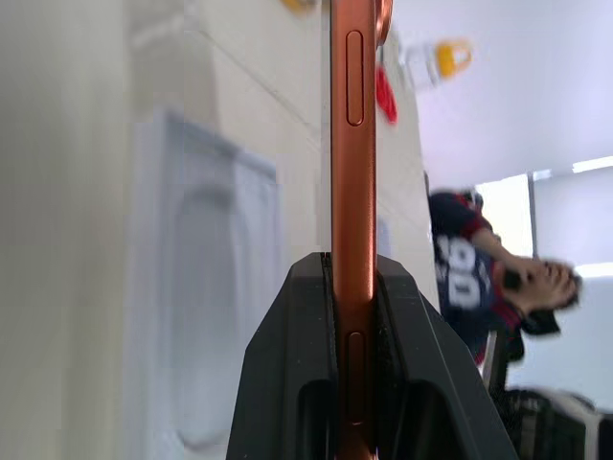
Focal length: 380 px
Camera distance of the spot at 253,265? A rough figure will do. Spell it out. Twenty-four centimetres.
Straight-line distance, the spot at 115,367 to the spot at 435,336? A rough figure will do. Spell it out. Thirteen centimetres.
which is deeper the spot at 115,367 or the spot at 422,83 The spot at 422,83.
Where along the depth axis is the spot at 435,336, counting from the camera? A rough figure will do. Spell it out. Six centimetres.
